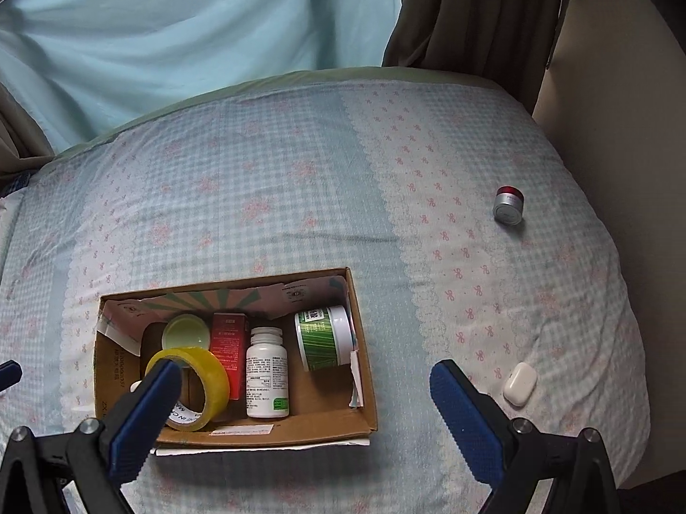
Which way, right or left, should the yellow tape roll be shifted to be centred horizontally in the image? right
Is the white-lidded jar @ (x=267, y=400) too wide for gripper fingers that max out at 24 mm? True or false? true
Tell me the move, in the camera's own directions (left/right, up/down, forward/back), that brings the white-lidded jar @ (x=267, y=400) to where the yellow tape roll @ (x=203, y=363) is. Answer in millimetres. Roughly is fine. 66 left, then 43 up, then 12 back
